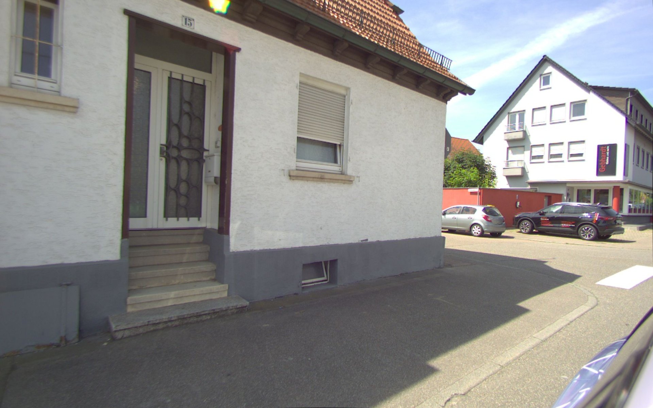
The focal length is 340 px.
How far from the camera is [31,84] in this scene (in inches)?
121

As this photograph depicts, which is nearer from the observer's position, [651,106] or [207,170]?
[207,170]

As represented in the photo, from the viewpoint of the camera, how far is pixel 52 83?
3.21m

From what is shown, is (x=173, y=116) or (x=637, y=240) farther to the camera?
(x=637, y=240)

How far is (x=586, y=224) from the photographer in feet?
50.3

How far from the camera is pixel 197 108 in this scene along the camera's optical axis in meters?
4.79

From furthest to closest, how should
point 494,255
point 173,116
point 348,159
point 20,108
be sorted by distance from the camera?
point 494,255
point 348,159
point 173,116
point 20,108

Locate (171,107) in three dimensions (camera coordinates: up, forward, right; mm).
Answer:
(1183, 4509, -2009)

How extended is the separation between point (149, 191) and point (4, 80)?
1.76 metres

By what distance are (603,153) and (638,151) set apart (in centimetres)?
454

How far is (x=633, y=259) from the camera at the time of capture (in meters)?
9.18

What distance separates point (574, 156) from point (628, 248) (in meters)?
14.8

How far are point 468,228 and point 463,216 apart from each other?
0.61 metres

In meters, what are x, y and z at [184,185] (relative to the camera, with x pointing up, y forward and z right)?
(0.19, 4.63, -1.88)

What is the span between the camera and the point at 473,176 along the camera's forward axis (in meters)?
20.3

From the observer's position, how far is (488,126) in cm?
2878

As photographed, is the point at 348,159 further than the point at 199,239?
Yes

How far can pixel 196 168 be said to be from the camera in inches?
186

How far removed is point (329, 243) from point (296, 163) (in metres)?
1.31

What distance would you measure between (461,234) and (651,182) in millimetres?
23560

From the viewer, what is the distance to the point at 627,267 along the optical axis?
801 cm

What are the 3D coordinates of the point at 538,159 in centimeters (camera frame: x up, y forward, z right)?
(298, 2587, 1655)

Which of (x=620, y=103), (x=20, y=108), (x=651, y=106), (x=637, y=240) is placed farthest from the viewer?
(x=651, y=106)
